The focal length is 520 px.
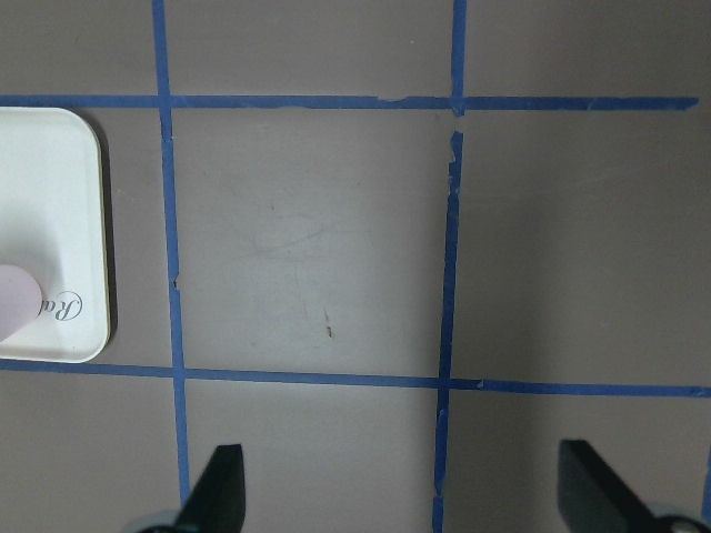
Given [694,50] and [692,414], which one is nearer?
[694,50]

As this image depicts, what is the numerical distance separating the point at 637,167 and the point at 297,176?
0.28m

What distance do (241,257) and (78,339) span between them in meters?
0.17

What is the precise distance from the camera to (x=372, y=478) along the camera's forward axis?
48.1 cm

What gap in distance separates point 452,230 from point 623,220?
0.14 m

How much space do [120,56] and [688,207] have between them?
0.48 m

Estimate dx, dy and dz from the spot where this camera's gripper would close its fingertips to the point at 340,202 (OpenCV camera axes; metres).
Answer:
(-0.028, -0.113, 0.273)

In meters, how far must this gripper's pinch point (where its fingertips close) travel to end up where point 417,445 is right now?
0.33

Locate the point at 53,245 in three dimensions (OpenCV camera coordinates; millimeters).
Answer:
(-269, -20, 454)

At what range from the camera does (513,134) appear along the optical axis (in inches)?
16.26

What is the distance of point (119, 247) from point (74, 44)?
0.556 feet

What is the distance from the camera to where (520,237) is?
1.406ft

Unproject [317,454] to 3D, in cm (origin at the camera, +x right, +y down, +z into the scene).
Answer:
(-3.9, 17.3, 48.0)

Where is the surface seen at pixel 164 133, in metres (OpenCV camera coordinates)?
(-0.162, -0.113, 0.431)

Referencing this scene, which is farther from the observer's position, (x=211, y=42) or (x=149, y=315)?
(x=149, y=315)

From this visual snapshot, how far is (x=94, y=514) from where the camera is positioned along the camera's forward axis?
509 mm

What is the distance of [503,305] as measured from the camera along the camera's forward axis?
1.446 ft

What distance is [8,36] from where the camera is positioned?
1.392 ft

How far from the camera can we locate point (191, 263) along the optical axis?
45.2 centimetres

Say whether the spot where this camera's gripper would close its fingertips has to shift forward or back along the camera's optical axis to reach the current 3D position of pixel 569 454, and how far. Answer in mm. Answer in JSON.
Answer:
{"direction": "back", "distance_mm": 22}

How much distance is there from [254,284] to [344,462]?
186 millimetres

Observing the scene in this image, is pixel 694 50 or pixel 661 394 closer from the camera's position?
pixel 694 50

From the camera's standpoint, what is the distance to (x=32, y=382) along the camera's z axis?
0.48m

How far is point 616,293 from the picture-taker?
432mm

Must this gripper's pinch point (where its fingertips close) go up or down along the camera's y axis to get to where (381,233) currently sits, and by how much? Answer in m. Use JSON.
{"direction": "up", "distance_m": 0.087}
